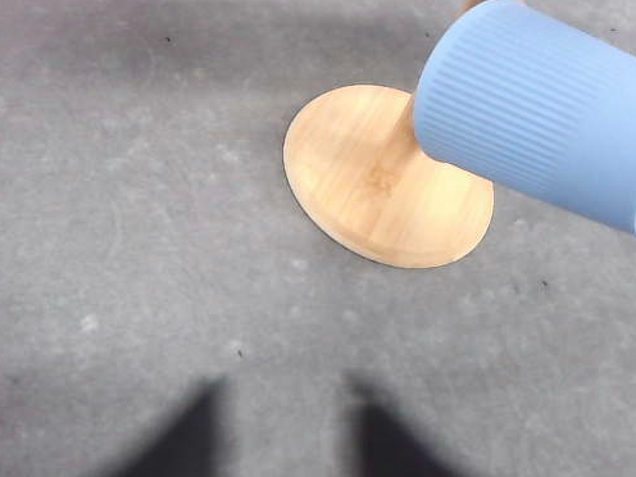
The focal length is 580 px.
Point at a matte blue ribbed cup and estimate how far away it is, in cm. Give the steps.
Location: (528, 101)
Endpoints: (532, 194), (592, 37)
Span in the image = √((592 - 532)² + (194 - 37)²) = 168 px
Real span ≈ 6.9 cm
Distance from the camera = focal length · real span / span in the image = 580 · 6.9 / 168 = 23.8 cm
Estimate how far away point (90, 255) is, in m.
0.325
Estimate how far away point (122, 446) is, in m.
0.278
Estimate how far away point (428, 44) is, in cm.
50.8
